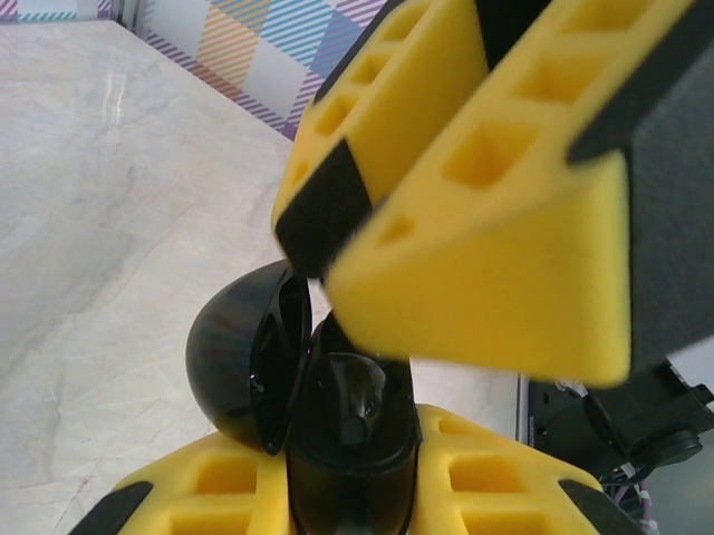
From where this photo was taken, how far away is the black charging case @ column 335, row 457?
=> around 6.2 cm
Work out how far the hinged lid @ column 237, row 368 is from the camera's viewpoint.
=> around 6.2 cm
What's the distance to the spot at column 279, row 487 from the camera position?
=> around 6.0 cm
